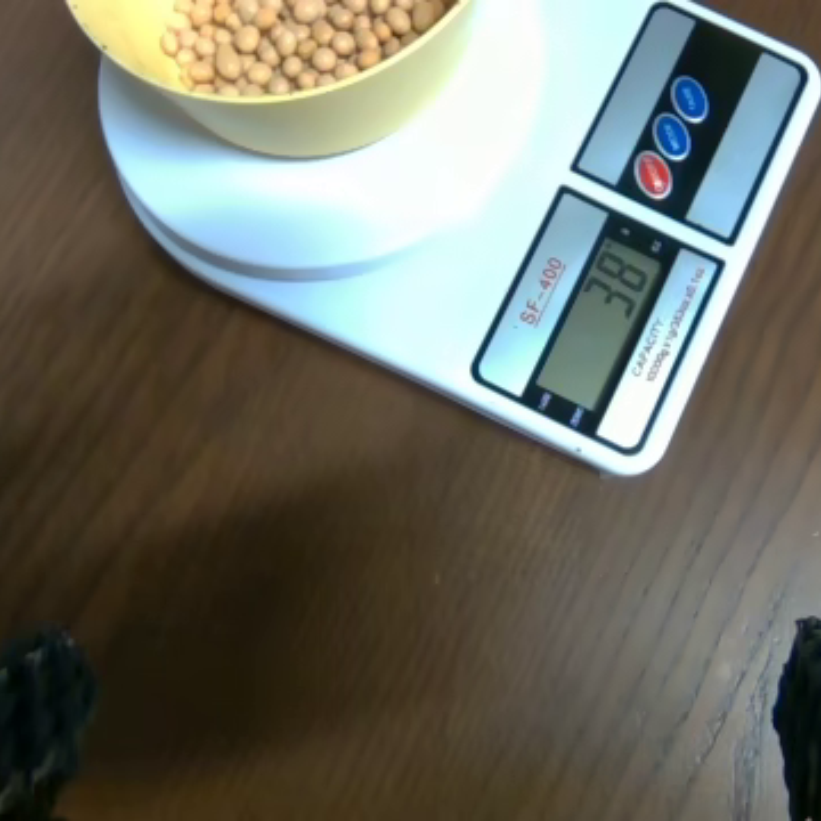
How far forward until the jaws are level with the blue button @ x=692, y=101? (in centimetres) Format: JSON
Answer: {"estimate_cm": 18.3}
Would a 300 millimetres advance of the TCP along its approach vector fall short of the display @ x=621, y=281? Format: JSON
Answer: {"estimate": false}
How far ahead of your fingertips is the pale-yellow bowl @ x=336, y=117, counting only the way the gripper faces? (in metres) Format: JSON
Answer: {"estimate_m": 0.131}
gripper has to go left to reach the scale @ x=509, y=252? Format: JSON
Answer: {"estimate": false}
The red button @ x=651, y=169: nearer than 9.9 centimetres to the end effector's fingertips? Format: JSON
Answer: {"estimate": false}
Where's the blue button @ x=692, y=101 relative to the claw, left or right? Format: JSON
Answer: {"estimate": "right"}
